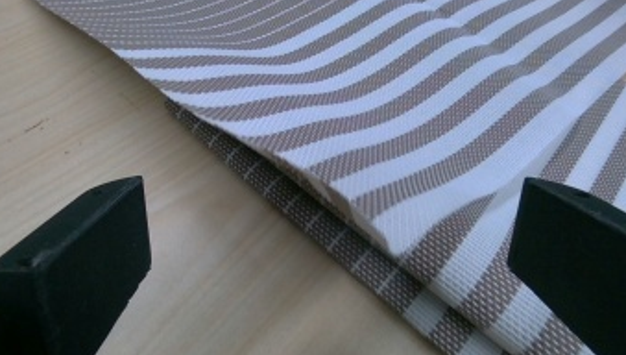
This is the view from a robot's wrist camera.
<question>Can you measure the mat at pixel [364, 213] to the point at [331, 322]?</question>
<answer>45 millimeters</answer>
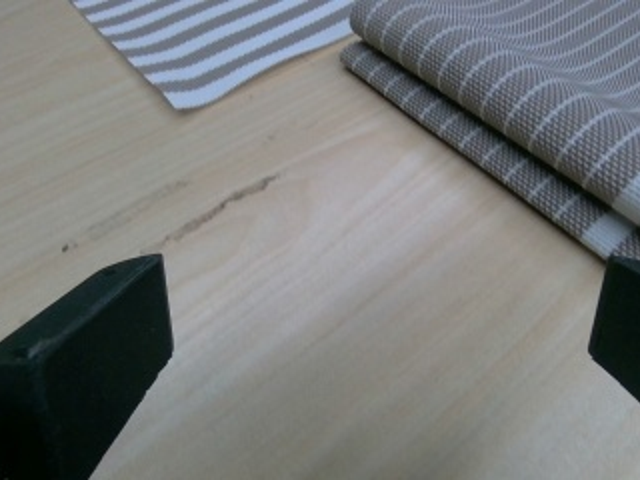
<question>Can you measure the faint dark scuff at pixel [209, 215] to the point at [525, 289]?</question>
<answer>132 millimeters</answer>
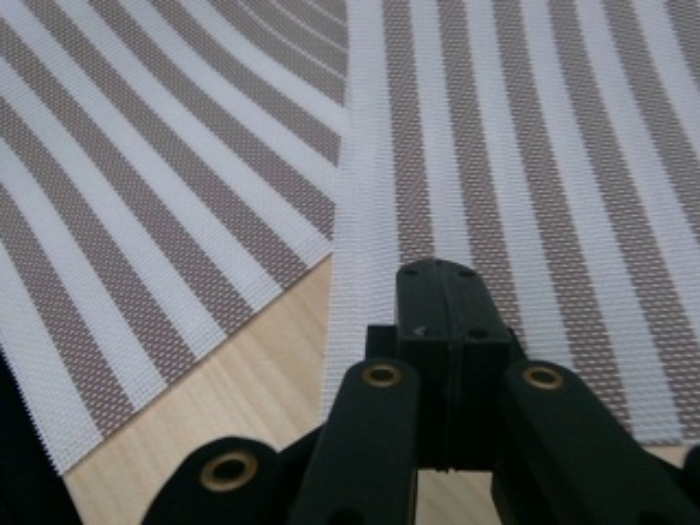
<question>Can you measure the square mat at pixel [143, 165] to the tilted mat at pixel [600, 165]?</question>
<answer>177 millimeters</answer>
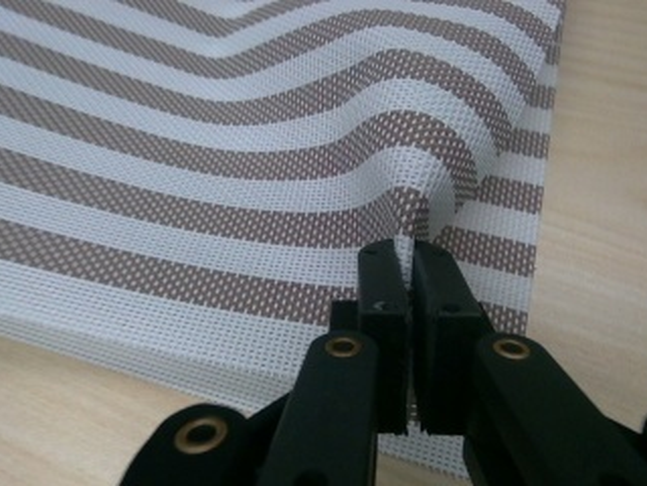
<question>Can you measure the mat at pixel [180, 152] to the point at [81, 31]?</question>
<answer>81 millimeters</answer>
